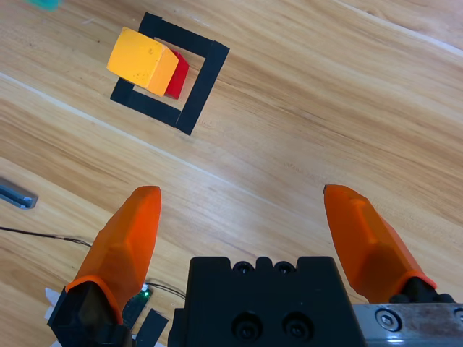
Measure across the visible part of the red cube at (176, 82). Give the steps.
True span ≈ 4.4 cm
Endpoints: (174, 98), (180, 54)
Span in pixels = √((180 - 174)² + (98 - 54)²) = 44 px
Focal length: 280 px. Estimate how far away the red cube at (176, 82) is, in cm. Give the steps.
Distance from the camera = focal length × true span / span in pixels = 280 × 4.4 / 44 = 28.0 cm
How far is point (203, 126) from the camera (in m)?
0.31
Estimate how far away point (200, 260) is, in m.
0.08
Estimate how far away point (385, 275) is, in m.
0.10
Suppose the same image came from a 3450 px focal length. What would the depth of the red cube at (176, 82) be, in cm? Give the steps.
Distance from the camera = focal length × true span / span in pixels = 3450 × 4.4 / 44 = 345.0 cm
